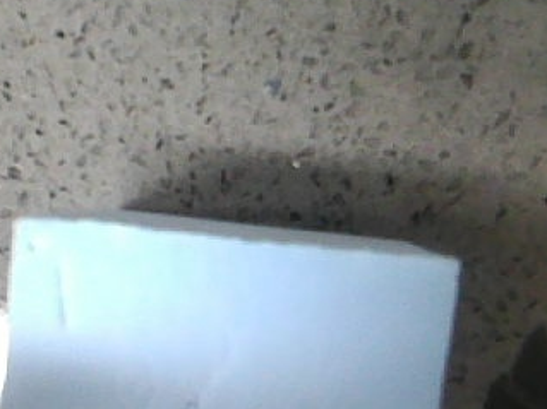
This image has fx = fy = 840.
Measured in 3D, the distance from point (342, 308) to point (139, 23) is 0.087 metres.
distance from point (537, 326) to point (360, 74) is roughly 0.059 metres
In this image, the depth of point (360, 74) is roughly 0.170 metres.
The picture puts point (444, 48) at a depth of 0.169 metres.
